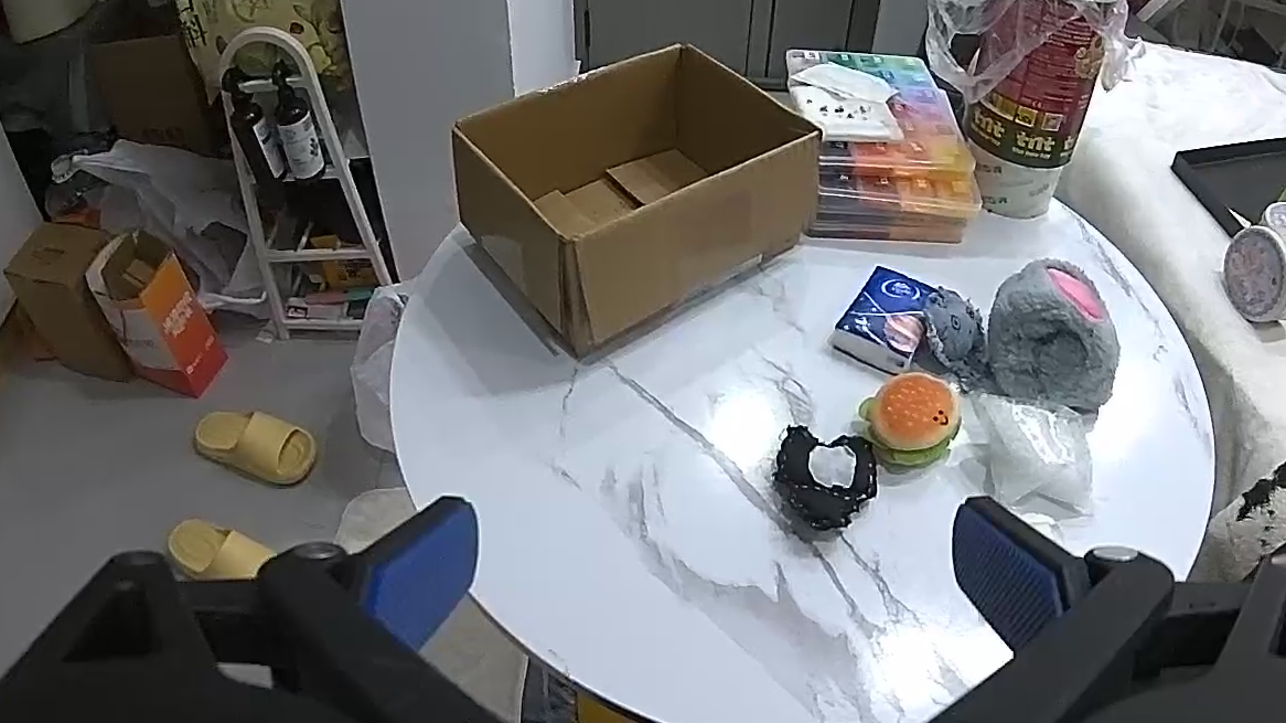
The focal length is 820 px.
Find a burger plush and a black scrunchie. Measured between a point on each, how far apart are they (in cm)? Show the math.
Burger plush: at (913, 414), depth ≈ 45.6 cm
Black scrunchie: at (827, 509), depth ≈ 42.9 cm
Offset in the image plane ≈ 7.1 cm
Depth offset = 45.6 - 42.9 = 2.7 cm
Distance = √(offset in the image plane² + depth offset²) = √(7.1² + 2.7²) = 7.6 cm
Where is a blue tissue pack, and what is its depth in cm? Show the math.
Position in the image: (877, 329)
Edge pixels: (853, 302), (924, 337)
Size in the image = √((924 - 853)² + (337 - 302)²) = 79 px
Actual size ≈ 5.2 cm
Distance from the camera = focal length × actual size / size in the image = 820 × 5.2 / 79 = 54.0 cm
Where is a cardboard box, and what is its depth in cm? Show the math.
Position in the image: (625, 184)
Edge pixels: (488, 254), (778, 102)
Size in the image = √((778 - 488)² + (254 - 102)²) = 327 px
Actual size ≈ 22.9 cm
Distance from the camera = focal length × actual size / size in the image = 820 × 22.9 / 327 = 57.4 cm
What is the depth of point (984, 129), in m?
0.627
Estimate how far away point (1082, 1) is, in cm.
51.8
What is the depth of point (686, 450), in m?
0.470
